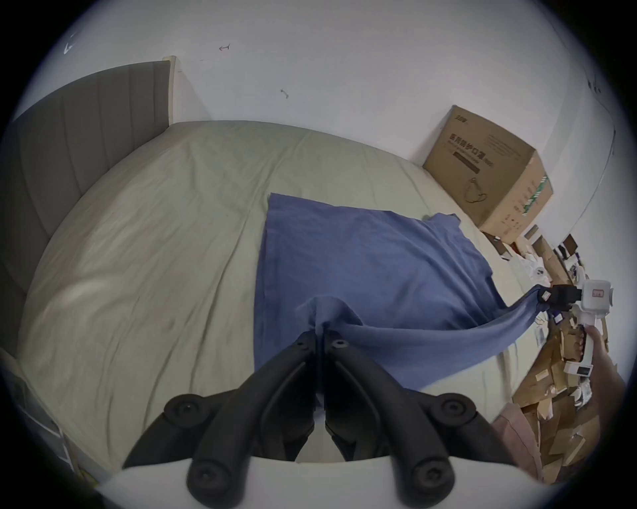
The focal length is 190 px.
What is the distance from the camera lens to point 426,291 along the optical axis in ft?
1.00

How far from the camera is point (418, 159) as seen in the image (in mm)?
1003

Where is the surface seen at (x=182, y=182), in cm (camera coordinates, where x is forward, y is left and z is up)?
(32.7, 30.2, 16.3)

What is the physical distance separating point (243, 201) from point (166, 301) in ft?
0.74

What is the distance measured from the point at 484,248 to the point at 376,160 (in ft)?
1.92

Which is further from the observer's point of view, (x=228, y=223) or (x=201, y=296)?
(x=228, y=223)

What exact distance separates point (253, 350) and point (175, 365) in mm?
96

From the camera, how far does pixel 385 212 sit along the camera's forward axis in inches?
16.22

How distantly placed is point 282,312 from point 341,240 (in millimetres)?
169

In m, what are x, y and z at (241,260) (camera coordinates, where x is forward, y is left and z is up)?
(0.252, 0.109, -0.008)

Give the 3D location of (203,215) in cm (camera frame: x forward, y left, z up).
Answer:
(28.4, 20.0, 6.9)

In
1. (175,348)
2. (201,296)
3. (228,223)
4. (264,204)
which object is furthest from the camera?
(264,204)

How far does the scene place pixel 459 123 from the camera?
0.70 meters

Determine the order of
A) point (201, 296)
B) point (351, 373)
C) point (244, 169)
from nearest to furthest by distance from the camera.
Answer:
point (351, 373)
point (201, 296)
point (244, 169)

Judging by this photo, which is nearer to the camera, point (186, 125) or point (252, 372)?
point (252, 372)

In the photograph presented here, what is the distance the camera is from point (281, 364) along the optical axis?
0.07 metres

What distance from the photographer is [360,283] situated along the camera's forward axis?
0.28 metres

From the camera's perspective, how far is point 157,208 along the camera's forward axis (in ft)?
0.87

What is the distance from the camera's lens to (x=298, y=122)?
0.79 metres

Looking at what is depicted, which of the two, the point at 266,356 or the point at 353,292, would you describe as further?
the point at 353,292

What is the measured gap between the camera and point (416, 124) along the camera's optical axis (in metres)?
0.82

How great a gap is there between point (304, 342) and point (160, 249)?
0.27m

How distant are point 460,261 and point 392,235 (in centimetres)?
22.3
